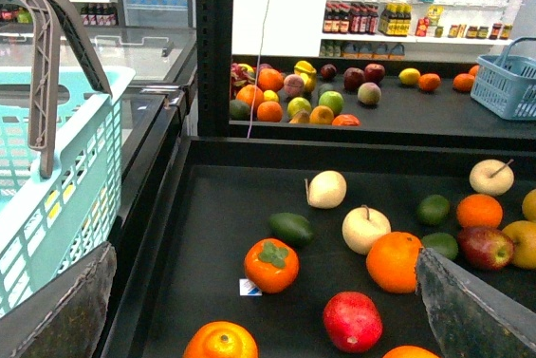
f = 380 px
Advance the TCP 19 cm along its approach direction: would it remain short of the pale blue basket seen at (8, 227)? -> no
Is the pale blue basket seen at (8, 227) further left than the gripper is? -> yes
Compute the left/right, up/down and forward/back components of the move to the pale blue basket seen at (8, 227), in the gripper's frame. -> left by 12.9 cm, down by 5.4 cm and forward by 8.5 cm
